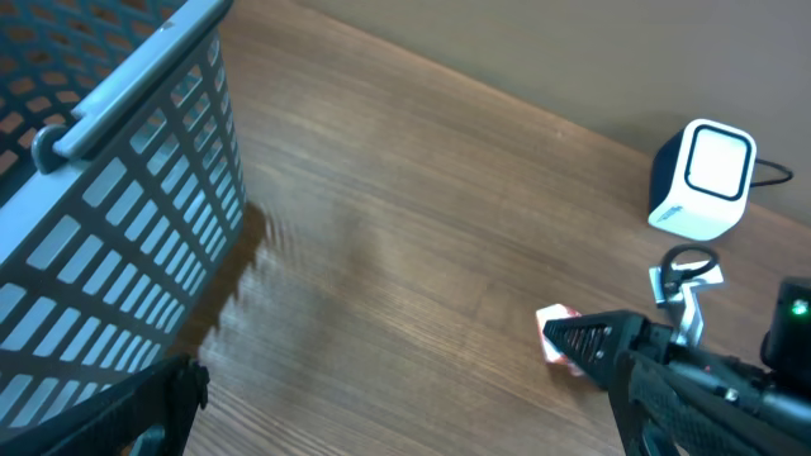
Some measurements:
**Looking at the gripper, is the basket at (122, 189) off to its left or its right? Return JSON.**
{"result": "left"}

**What is the depth gap between the gripper fingertips and the basket at (122, 189), along the approach direction only in inches? Return JSON.**
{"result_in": 5.3}

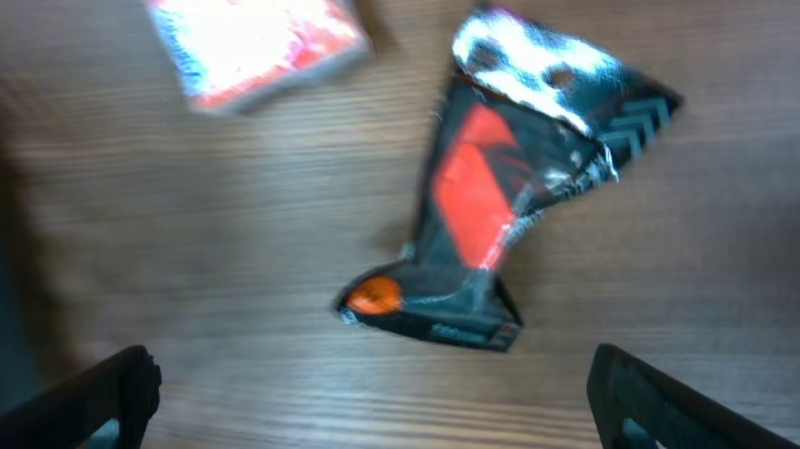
**Looking at the gripper, is the small red packet at (261, 31) off to its left or its right? Return JSON.**
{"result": "left"}

**What is the depth gap between the gripper fingertips and the small red packet at (261, 31), along the approach direction only in inches? Return JSON.**
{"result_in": 4.1}

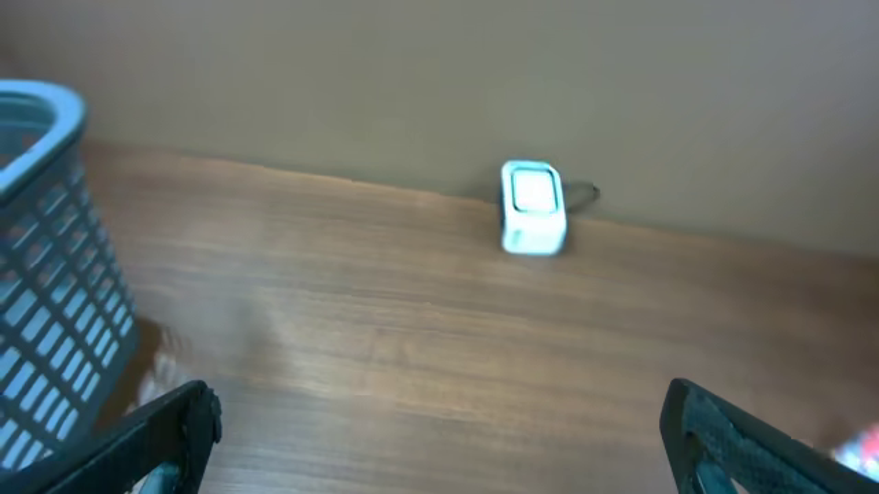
**Looking at the gripper, is the basket at (69, 336) off to its left or its right? Return JSON.**
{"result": "left"}

**What is the depth gap between the gripper fingertips and the basket at (69, 336), along the approach direction only in inches? Return JSON.**
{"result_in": 9.4}

